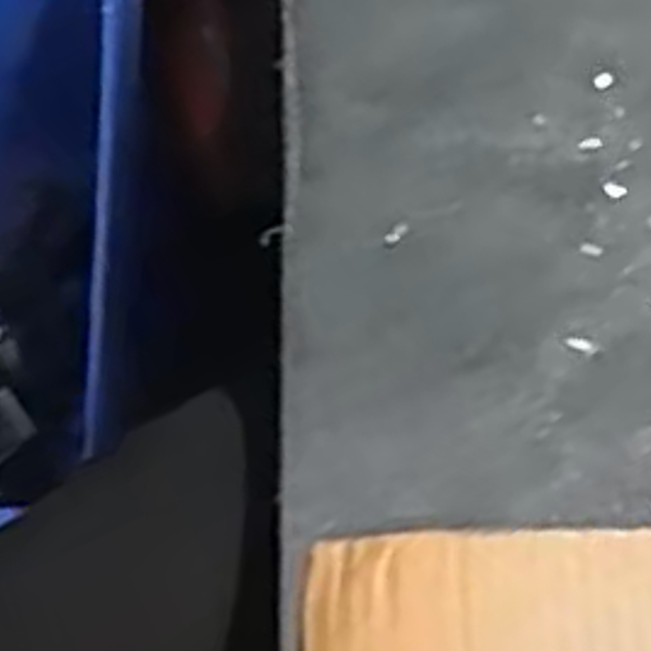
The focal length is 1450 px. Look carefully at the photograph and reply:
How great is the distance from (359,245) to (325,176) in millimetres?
26

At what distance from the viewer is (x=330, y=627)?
14.56 inches

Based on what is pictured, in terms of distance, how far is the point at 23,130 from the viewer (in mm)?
969

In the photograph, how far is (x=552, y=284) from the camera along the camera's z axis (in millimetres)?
427

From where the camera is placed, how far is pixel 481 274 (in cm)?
42.9

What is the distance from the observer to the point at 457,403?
0.406 meters

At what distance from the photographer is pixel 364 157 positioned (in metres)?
0.450

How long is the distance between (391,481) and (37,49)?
0.595 metres

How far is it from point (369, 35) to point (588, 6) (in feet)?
0.243

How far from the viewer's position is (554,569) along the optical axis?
372 mm

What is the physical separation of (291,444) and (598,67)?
166 mm

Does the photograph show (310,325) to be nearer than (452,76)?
Yes

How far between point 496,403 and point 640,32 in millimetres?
147

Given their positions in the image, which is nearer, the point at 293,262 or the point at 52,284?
the point at 293,262

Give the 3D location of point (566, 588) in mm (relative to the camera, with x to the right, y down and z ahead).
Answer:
(62, 68, 369)

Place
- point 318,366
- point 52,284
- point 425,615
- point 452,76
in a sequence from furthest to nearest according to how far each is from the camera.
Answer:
point 52,284, point 452,76, point 318,366, point 425,615

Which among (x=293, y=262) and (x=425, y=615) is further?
(x=293, y=262)

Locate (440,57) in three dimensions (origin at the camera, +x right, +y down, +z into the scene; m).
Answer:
(0.037, -0.086, 0.469)

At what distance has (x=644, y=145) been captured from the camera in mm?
451

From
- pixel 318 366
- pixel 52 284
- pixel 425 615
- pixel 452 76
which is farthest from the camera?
pixel 52 284

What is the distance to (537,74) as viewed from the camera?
46.6 cm

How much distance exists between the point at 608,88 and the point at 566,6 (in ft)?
0.121

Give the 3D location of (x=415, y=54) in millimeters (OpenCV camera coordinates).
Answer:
(29, -87, 470)
